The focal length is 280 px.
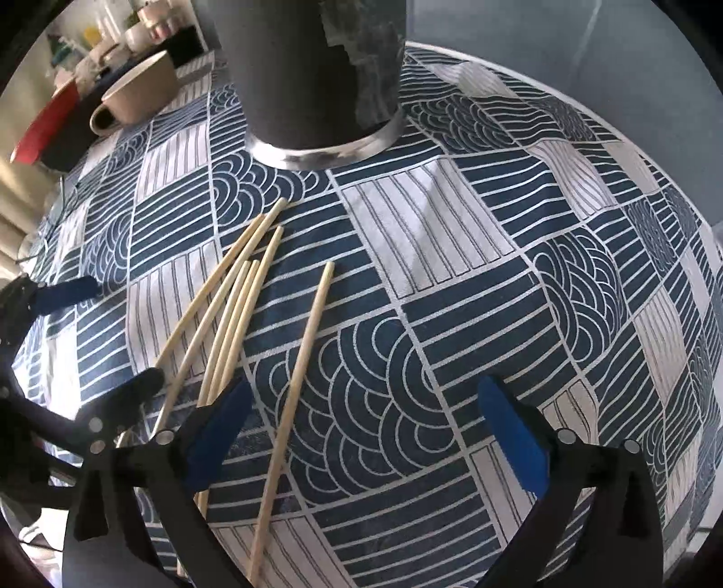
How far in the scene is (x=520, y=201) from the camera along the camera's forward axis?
144 mm

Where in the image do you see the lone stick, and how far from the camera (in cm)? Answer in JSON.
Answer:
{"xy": [298, 380], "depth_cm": 11.5}

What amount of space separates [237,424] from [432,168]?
6.65 inches

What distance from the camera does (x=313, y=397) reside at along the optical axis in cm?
11.3

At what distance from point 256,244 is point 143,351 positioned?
90mm

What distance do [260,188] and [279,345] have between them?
3.78 inches

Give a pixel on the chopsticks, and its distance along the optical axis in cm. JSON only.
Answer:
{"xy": [245, 310], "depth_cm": 12.2}

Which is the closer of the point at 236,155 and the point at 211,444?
the point at 211,444

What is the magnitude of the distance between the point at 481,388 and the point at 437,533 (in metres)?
0.072

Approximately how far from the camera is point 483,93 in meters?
0.189

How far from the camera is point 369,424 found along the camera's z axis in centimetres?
10.9

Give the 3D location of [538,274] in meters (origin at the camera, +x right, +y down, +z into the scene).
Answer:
(0.096, -0.015, 0.128)

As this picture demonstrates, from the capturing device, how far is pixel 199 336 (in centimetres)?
11.9

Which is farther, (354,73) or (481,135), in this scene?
(481,135)

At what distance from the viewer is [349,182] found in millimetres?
150

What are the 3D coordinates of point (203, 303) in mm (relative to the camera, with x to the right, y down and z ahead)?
(-82, 1, 128)

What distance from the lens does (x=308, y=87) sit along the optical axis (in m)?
0.108

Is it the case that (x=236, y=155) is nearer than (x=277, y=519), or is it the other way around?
(x=277, y=519)

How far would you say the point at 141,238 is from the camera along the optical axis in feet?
0.478

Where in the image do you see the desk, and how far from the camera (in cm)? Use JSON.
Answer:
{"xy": [452, 235], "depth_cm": 13.6}
